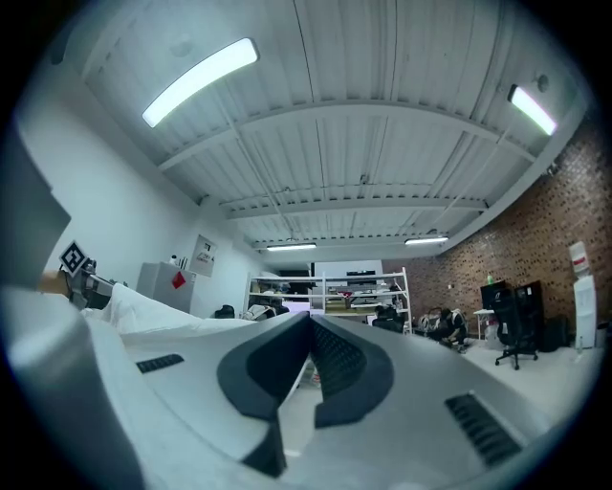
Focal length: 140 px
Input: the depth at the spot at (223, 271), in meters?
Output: 2.470 meters.
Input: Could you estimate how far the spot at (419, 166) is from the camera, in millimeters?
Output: The camera is 1545 millimeters from the spot at (419, 166).
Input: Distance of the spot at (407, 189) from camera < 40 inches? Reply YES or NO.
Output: NO
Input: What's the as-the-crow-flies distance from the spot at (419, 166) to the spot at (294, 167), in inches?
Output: It comes to 68.5 inches.
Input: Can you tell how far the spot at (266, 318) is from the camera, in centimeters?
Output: Somewhere near 166.2 centimeters.
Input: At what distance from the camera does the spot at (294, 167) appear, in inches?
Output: Somewhere near 70.6 inches.
